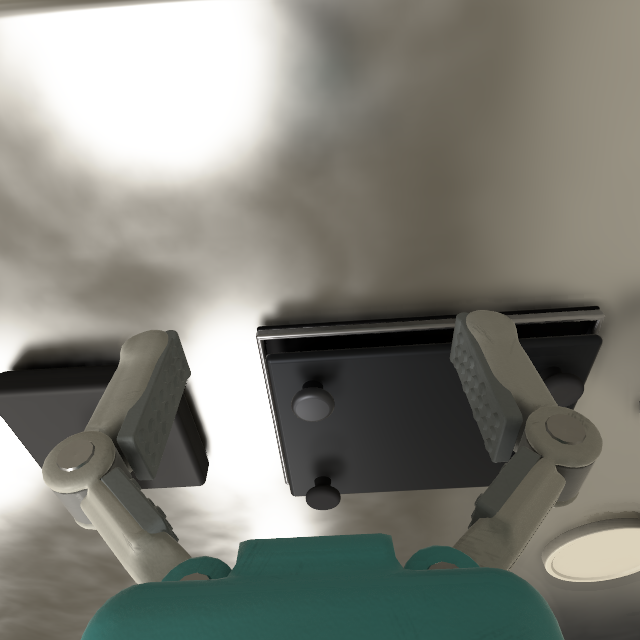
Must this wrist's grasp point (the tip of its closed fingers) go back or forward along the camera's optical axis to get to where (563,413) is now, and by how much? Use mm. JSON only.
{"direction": "back", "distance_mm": 33}

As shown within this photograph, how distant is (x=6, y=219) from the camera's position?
0.664 ft

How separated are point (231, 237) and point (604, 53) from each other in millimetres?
162

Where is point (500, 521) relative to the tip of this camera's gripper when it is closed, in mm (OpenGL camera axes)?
(29, -27, 47)

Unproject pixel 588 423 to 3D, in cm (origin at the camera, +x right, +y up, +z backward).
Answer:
(5.0, -1.9, -8.5)

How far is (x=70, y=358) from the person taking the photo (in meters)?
0.255

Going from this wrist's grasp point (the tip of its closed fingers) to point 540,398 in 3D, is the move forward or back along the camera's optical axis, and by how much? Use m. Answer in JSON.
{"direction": "back", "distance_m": 0.029}

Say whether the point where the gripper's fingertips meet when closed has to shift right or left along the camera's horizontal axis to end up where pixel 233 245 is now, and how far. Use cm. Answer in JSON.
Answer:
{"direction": "left", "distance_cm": 4.0}

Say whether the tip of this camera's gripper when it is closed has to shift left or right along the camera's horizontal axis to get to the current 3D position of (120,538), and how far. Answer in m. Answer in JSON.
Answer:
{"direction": "left", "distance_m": 0.033}

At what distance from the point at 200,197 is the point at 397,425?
0.163 meters

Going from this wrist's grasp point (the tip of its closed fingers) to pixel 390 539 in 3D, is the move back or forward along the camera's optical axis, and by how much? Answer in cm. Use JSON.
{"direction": "back", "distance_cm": 5.8}

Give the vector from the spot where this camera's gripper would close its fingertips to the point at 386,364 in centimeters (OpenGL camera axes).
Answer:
(3.4, -1.7, -11.2)

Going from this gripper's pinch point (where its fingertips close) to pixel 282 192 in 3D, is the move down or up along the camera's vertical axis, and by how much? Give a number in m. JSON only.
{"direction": "up", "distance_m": 0.061}

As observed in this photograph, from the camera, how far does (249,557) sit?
61 mm

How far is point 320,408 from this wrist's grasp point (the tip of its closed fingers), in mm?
114

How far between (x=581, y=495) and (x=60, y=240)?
394 millimetres

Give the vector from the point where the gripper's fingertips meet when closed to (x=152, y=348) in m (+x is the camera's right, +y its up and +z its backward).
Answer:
(-0.039, -0.001, 0.012)

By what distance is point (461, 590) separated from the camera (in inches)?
2.09

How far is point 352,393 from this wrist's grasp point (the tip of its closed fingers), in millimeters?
131

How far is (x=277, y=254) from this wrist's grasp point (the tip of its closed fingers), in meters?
0.105
